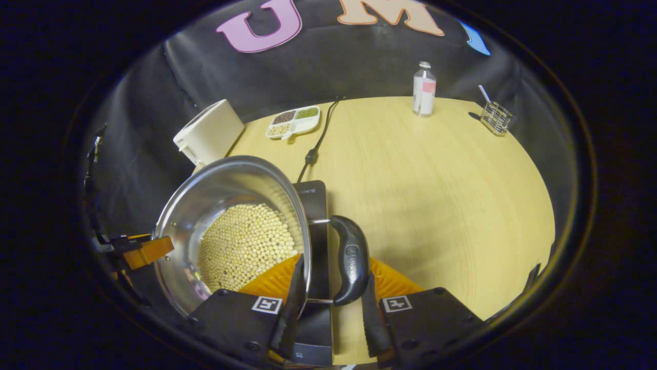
Q: Who's closer to the camera, the point at (342, 165) or the point at (281, 211)?
A: the point at (281, 211)
Q: Let me know the depth of the point at (364, 254). Roughly is fine. Say it as you would aloud.
A: ten centimetres
Q: What's the depth of the point at (223, 257) in this frame? Roughly is fine. Say it as you would aloud.
A: eighteen centimetres
Q: Tell me the distance from the viewpoint to the point at (237, 164). Roughly is fine. Say it as you would aloud.
A: eighteen centimetres
Q: which of the point at (348, 208) and the point at (355, 136) does the camera see from farther away
A: the point at (355, 136)
Q: Determine the distance from the point at (355, 136) to the point at (364, 254). Roughly is fine. Say it as you would aloud.
A: twenty-nine centimetres
Q: What distance separates the point at (342, 165) from the point at (237, 164)? Roughly is fine. Say it as you would aloud.
A: eighteen centimetres
